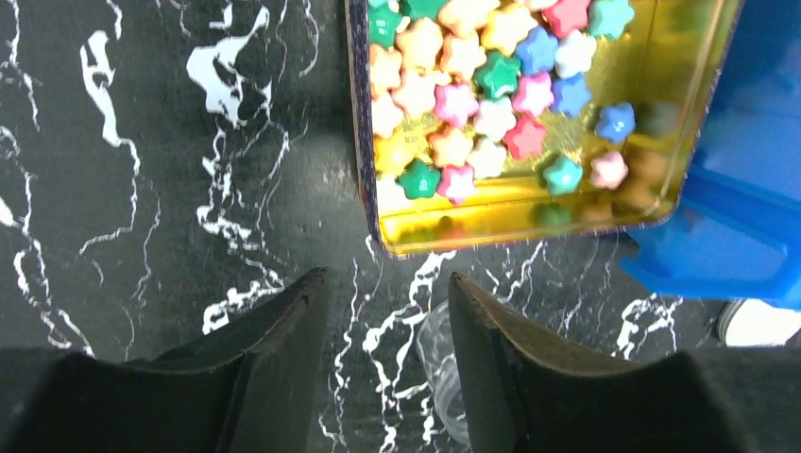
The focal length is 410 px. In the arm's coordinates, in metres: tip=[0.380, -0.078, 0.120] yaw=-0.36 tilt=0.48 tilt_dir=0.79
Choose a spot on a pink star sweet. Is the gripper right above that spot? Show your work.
Pink star sweet: pixel (532, 99)
Going straight down, the gripper lands at: (353, 187)
Gap right in the picture ≈ 0.094 m
Gap up in the picture ≈ 0.050 m
Picture right, in the arm's axes = (cos(yaw), sin(yaw)) = (cos(-0.36), sin(-0.36)) = (0.936, -0.352)
Picture up, in the arm's axes = (-sin(yaw), cos(yaw)) = (0.352, 0.936)
Move = gap right × picture right + gap up × picture up = 0.094 × (0.936, -0.352) + 0.050 × (0.352, 0.936) = (0.106, 0.014) m
Target = tip + move = (0.380, -0.078) + (0.106, 0.014) = (0.486, -0.064) m
Distance to move = √(0.106² + 0.014²) = 0.107 m
Lined up (within 0.02 m)? 0.107 ≥ 0.02, so no
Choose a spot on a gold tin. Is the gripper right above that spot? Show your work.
Gold tin: pixel (655, 71)
Going straight down, the gripper lands at: (353, 187)
Gap right in the picture ≈ 0.169 m
Gap up in the picture ≈ 0.065 m
Picture right, in the arm's axes = (cos(yaw), sin(yaw)) = (cos(-0.36), sin(-0.36)) = (0.936, -0.352)
Picture up, in the arm's axes = (-sin(yaw), cos(yaw)) = (0.352, 0.936)
Move = gap right × picture right + gap up × picture up = 0.169 × (0.936, -0.352) + 0.065 × (0.352, 0.936) = (0.181, 0.001) m
Target = tip + move = (0.380, -0.078) + (0.181, 0.001) = (0.561, -0.077) m
Distance to move = √(0.181² + 0.001²) = 0.181 m
Lined up (within 0.02 m)? 0.181 ≥ 0.02, so no
